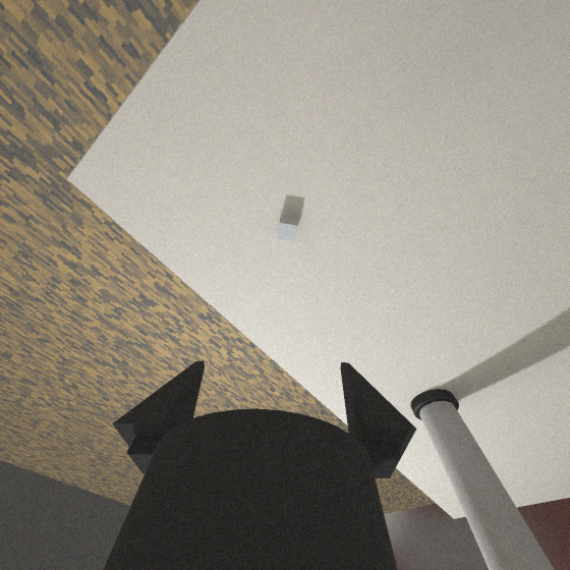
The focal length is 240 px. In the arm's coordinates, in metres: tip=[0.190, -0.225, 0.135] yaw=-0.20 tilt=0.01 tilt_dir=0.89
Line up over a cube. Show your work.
Cube: pixel (287, 229)
Going straight down, the gripper lands at: (282, 234)
Offset right in the image ≈ 0.008 m
Offset up in the image ≈ 0.014 m
Image right, in the arm's axes = (cos(yaw), sin(yaw)) = (cos(-0.20), sin(-0.20)) = (0.980, -0.199)
Image up, in the arm's axes = (-sin(yaw), cos(yaw)) = (0.199, 0.980)
Move = offset right × image right + offset up × image up = 0.008 × (0.980, -0.199) + 0.014 × (0.199, 0.980) = (0.011, 0.012) m
Goal = tip + move = (0.190, -0.225) + (0.011, 0.012) = (0.201, -0.213) m
Distance to move = √(0.011² + 0.012²) = 0.016 m
Lined up to begin with (within 0.02 m)? 0.016 < 0.02, so yes
